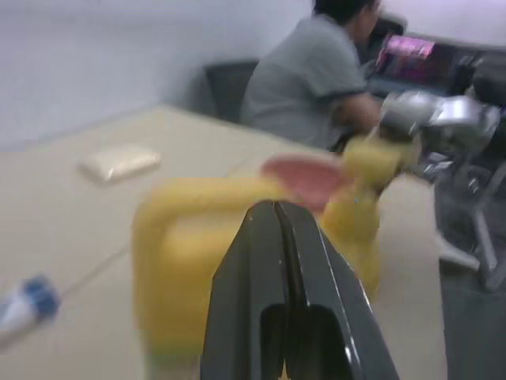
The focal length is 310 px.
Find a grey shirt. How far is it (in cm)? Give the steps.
Pixel: (299, 81)
Edges: (261, 58), (339, 99)
Size in pixels = √((339 − 261)² + (99 − 58)²) = 88 px
Physical size ≈ 27.1 cm
Distance from the camera = focal length × physical size / size in pixels = 310 × 27.1 / 88 = 95.5 cm
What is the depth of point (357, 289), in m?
0.063
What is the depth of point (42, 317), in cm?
30.0
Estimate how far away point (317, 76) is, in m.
0.910
